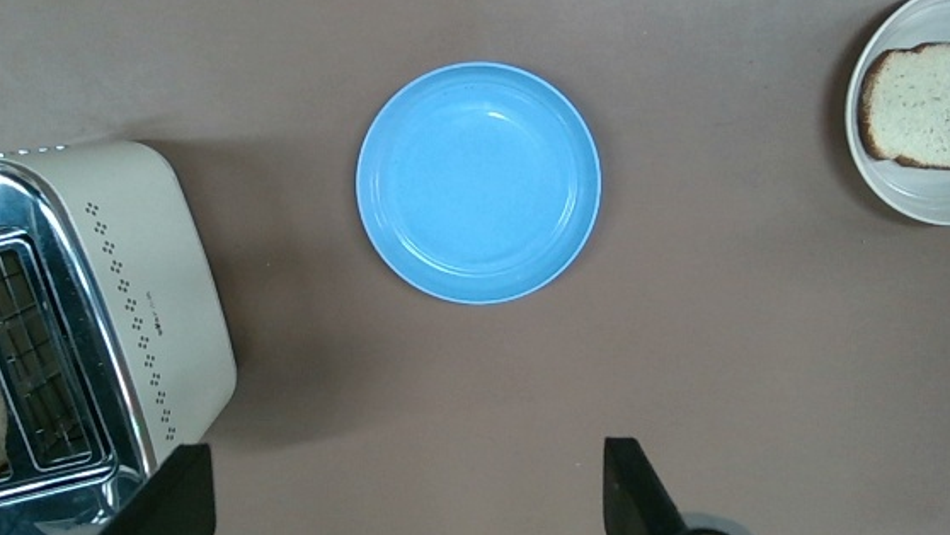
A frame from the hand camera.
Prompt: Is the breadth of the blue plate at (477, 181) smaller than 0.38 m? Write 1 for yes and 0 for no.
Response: 1

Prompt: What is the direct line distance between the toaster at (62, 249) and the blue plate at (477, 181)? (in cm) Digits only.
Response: 30.4

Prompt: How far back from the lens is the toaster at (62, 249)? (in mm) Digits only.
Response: 385

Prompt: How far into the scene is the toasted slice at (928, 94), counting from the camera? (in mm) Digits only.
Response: 529

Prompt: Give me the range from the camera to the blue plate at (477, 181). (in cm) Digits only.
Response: 55.2

